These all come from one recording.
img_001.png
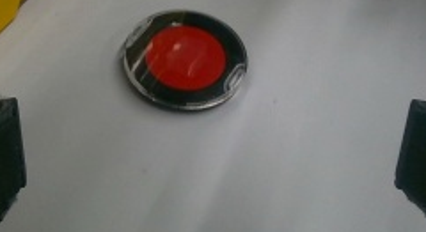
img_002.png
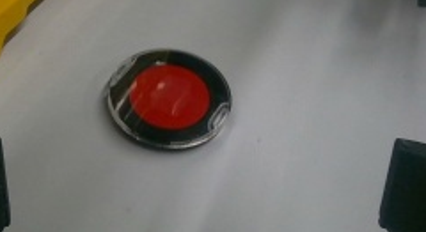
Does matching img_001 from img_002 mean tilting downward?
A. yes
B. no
A.
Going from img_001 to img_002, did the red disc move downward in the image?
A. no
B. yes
B.
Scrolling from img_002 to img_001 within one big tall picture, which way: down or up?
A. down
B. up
A.
